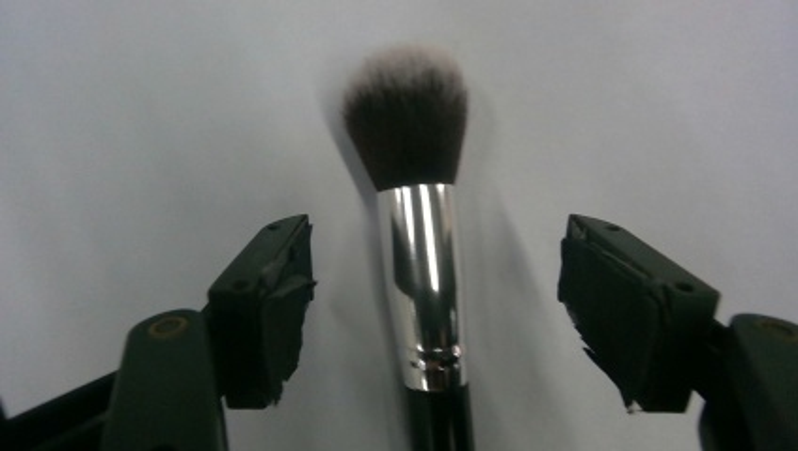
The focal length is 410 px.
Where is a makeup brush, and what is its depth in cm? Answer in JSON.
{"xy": [405, 100], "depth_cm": 9.8}
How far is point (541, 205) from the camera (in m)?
0.12
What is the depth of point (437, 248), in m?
0.10
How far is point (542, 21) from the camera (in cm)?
12.9
